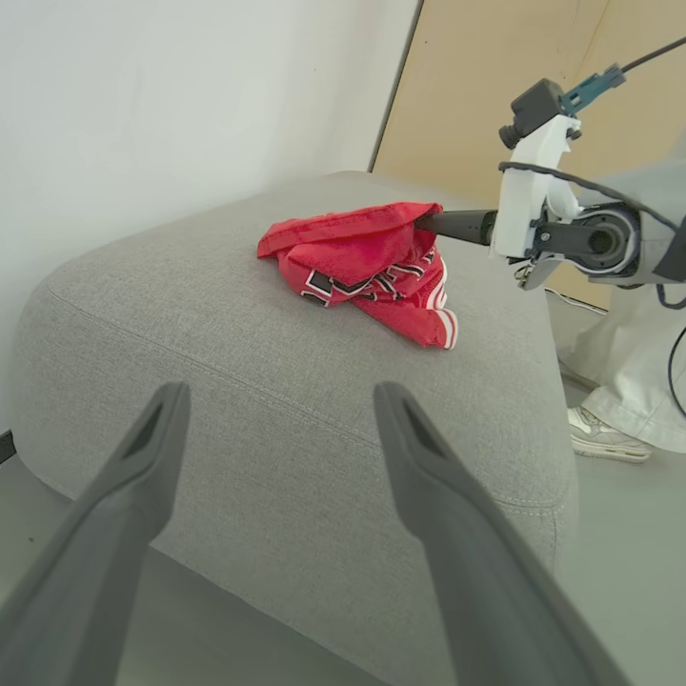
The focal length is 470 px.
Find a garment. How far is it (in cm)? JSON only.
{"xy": [356, 255], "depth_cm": 41.6}
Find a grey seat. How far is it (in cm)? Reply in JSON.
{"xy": [166, 308], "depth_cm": 42.2}
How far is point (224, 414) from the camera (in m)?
0.382
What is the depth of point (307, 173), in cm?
126.7
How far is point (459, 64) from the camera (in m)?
1.567
